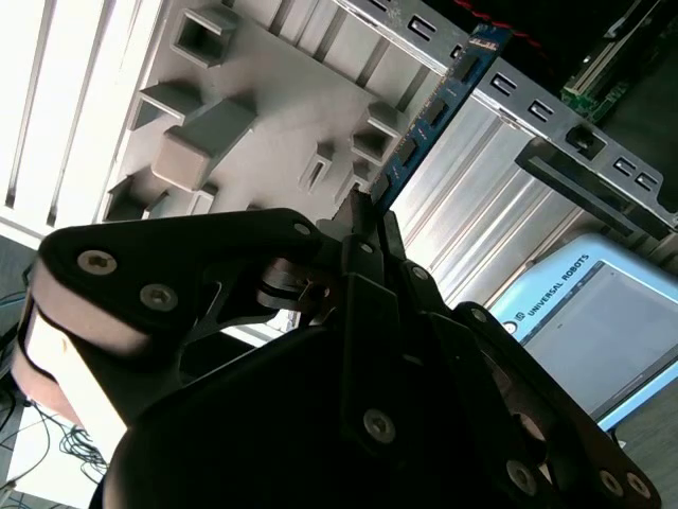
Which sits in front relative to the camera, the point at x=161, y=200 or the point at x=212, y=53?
the point at x=212, y=53
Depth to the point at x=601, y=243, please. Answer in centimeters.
37.5 centimetres
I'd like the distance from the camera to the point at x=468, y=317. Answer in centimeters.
12.0 centimetres
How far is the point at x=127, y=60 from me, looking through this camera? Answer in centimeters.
33.9 centimetres
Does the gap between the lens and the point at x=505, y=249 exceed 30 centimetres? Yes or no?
yes
